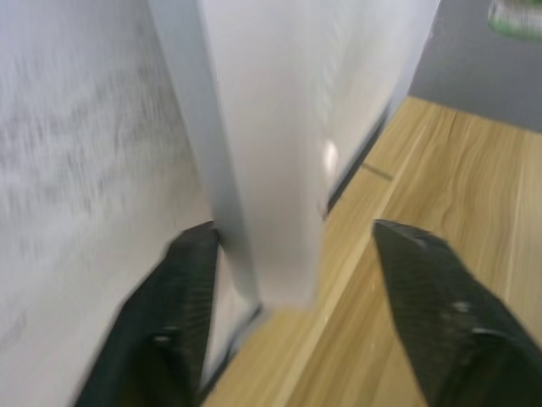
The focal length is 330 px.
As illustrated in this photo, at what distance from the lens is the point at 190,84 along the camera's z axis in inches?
2.68

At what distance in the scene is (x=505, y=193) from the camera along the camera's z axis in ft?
1.36

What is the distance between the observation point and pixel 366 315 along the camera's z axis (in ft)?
1.07

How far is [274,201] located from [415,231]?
37 mm

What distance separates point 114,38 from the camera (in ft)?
0.26

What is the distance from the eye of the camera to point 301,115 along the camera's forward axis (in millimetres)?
68

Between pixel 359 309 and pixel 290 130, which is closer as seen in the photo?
pixel 290 130

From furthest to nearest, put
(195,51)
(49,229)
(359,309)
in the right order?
(359,309), (49,229), (195,51)

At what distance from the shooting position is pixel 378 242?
9.5cm

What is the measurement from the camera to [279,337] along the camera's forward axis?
315 mm

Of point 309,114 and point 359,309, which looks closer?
point 309,114

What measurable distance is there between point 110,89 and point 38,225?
38mm

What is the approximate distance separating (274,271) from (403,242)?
0.04 metres

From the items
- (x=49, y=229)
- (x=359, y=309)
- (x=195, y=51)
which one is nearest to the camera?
(x=195, y=51)

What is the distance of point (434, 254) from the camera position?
74mm

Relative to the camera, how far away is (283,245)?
0.290ft

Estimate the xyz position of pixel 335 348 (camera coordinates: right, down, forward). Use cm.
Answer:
(6.3, 13.5, 30.9)

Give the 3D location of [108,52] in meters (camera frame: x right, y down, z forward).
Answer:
(-0.038, -0.036, 0.080)

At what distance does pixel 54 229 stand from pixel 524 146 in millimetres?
582

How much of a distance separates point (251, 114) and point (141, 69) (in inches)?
1.62

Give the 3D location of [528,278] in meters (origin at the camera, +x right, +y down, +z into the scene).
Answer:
(0.271, 0.079, 0.341)

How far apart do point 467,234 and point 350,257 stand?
0.462 ft

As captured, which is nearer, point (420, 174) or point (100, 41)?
point (100, 41)
